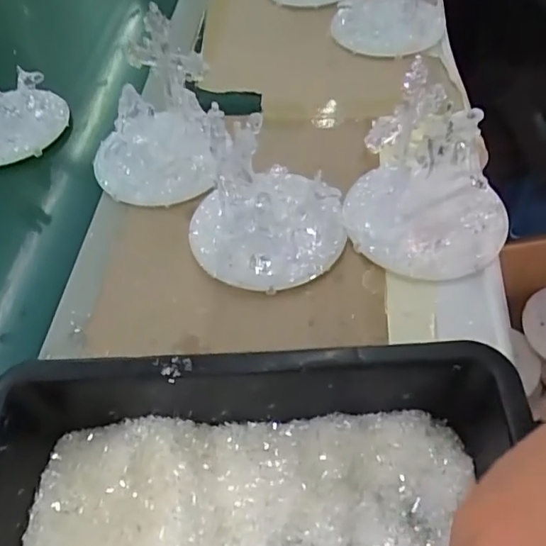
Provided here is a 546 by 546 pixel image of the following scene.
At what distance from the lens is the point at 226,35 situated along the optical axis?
3.194 feet

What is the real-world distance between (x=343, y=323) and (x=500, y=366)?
0.140 meters

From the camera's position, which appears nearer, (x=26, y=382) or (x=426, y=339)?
(x=26, y=382)

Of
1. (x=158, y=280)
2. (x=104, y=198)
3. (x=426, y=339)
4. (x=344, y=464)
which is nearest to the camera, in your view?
(x=344, y=464)

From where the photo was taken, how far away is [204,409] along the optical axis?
317 mm

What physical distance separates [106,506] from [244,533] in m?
0.078

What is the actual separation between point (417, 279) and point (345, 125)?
0.204m

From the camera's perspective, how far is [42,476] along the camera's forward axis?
306 millimetres

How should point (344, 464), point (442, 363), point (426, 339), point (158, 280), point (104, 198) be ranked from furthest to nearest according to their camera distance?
1. point (104, 198)
2. point (158, 280)
3. point (426, 339)
4. point (344, 464)
5. point (442, 363)

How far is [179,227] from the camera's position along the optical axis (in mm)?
468

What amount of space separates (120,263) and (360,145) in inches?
10.42

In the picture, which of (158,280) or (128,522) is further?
(158,280)

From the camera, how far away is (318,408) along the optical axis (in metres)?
0.314

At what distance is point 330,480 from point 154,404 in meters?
0.110

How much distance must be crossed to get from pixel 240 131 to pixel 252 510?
0.263m

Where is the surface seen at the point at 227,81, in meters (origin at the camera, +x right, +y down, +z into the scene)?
(-0.090, -0.375, 1.058)

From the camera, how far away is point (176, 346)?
403 mm

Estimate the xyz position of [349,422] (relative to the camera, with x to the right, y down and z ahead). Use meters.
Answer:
(0.045, 0.087, 0.315)

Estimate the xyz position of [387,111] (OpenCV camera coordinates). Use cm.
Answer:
(11.6, -16.3, 54.7)

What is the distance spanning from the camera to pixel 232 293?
418 mm

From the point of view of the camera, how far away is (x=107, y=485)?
0.982 ft

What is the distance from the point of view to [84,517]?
0.291m

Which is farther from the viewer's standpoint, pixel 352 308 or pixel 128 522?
pixel 352 308
